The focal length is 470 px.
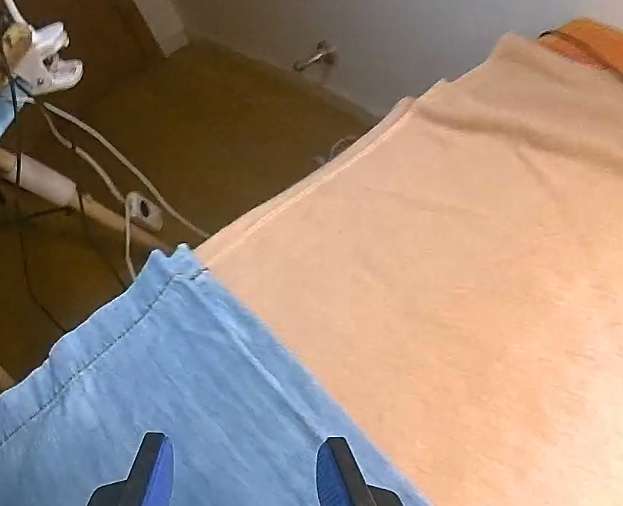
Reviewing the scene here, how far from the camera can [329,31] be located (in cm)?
72.6

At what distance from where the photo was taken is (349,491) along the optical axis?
0.088 meters

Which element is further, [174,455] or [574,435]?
[174,455]

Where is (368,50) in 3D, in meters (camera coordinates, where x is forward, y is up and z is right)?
(0.686, 0.315, 0.096)

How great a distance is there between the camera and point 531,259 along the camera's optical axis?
0.647ft

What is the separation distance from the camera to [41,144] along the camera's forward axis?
44.69 inches

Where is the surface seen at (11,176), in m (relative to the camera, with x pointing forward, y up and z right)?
(0.521, 0.114, -0.384)

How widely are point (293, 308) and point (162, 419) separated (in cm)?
7.6

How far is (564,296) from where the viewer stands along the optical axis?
18.2cm

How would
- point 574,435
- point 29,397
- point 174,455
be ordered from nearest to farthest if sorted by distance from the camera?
point 574,435, point 174,455, point 29,397

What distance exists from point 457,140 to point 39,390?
0.880 ft

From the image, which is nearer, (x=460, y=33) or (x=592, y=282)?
(x=592, y=282)

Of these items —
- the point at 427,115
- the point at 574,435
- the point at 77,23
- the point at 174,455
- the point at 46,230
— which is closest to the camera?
the point at 574,435

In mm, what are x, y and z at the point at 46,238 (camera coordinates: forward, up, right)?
(917, 47, -574)

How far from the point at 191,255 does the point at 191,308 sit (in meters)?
0.037

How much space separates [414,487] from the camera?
148mm

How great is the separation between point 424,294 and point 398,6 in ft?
1.631

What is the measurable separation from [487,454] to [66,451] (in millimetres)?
184

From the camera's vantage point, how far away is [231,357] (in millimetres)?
197

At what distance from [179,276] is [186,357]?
0.160ft

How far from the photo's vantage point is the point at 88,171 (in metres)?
1.003

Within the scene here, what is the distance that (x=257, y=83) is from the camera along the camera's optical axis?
39.94 inches

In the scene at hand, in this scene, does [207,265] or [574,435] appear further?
[207,265]
